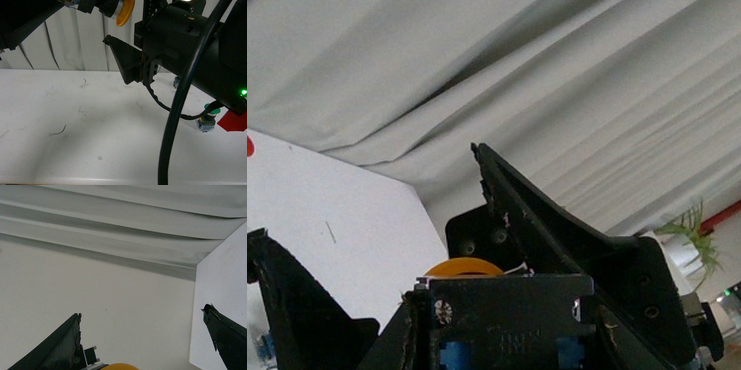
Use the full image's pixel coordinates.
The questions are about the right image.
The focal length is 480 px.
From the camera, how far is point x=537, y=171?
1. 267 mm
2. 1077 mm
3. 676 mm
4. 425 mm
2. 1077 mm
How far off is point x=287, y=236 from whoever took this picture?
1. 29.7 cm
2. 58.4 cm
2. 58.4 cm
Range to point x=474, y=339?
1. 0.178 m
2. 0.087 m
2. 0.087 m
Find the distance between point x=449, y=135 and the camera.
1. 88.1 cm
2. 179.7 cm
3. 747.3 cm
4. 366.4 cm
1. 88.1 cm
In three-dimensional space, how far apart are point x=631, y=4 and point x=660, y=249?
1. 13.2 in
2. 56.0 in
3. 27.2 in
3. 27.2 in
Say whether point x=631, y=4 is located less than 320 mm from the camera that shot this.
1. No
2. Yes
1. No
